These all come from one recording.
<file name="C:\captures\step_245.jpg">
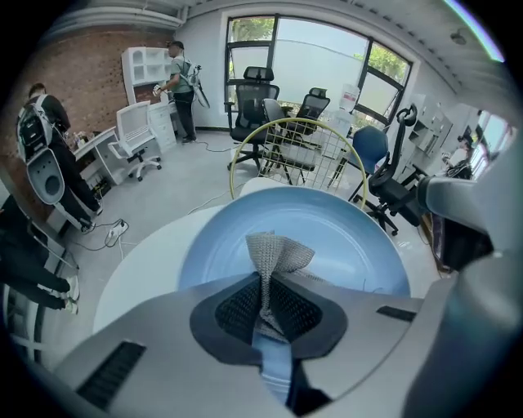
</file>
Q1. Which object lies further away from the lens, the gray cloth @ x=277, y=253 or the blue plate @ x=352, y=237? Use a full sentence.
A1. Of the pair the gray cloth @ x=277, y=253 and the blue plate @ x=352, y=237, the one farther out is the blue plate.

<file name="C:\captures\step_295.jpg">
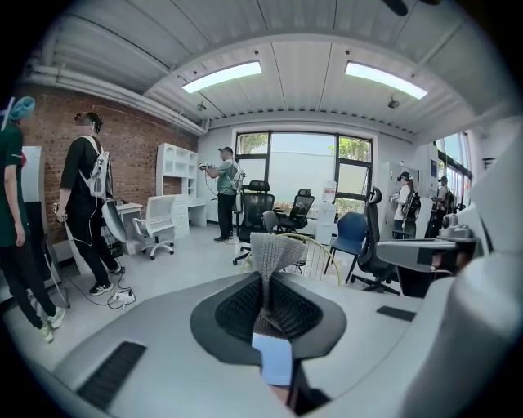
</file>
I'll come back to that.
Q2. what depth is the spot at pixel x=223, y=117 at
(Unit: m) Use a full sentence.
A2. Looking through the camera, the spot at pixel x=223, y=117 is about 2.678 m away.

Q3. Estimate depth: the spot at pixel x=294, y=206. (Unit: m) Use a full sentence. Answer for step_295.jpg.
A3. The spot at pixel x=294, y=206 sits 2.568 m from the camera.

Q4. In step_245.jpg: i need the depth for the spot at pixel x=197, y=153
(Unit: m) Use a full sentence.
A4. The spot at pixel x=197, y=153 is at a depth of 1.631 m.

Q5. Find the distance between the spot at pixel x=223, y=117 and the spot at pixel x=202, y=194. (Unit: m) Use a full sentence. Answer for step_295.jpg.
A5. Taking depth into account, the spot at pixel x=223, y=117 and the spot at pixel x=202, y=194 are 2.129 m apart.

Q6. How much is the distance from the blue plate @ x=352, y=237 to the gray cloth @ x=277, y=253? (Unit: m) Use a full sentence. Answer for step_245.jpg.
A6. The gray cloth @ x=277, y=253 lies at a distance from the blue plate @ x=352, y=237 of about 0.134 m.

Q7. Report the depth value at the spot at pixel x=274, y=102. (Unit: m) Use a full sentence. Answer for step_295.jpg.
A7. The depth of the spot at pixel x=274, y=102 is 2.074 m.

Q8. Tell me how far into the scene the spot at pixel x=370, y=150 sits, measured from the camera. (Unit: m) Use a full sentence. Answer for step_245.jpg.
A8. The estimated depth of the spot at pixel x=370, y=150 from the camera is 1.083 m.

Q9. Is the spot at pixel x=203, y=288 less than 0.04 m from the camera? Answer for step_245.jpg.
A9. no

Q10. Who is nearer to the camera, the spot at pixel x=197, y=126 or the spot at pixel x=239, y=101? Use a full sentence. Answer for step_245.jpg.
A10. Between the spot at pixel x=239, y=101 and the spot at pixel x=197, y=126, the nearer to the camera turns out to be the spot at pixel x=239, y=101.

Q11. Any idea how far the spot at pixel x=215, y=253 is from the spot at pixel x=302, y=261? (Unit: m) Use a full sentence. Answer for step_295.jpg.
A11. Measured point to point, the spot at pixel x=215, y=253 and the spot at pixel x=302, y=261 are 1.334 m apart.

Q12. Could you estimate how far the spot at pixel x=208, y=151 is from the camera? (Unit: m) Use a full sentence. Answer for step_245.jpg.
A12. The depth of the spot at pixel x=208, y=151 is 1.696 m.

